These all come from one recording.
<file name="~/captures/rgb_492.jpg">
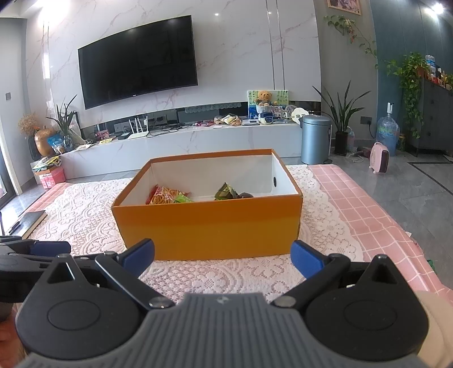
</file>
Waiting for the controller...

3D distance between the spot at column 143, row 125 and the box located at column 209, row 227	1.891 m
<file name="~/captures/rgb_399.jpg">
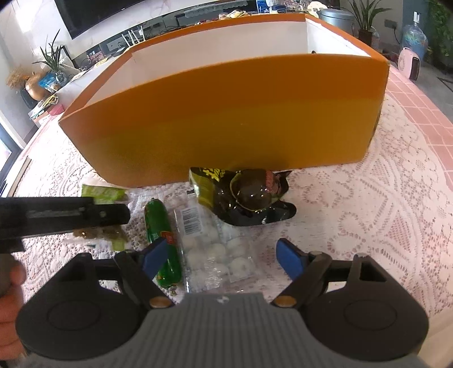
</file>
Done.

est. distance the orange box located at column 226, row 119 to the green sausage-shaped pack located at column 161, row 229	0.106 m
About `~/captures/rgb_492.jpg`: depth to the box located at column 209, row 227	0.309 m
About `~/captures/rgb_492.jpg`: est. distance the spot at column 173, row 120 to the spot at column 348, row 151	1.785 m
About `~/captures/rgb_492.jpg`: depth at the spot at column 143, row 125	1.893 m
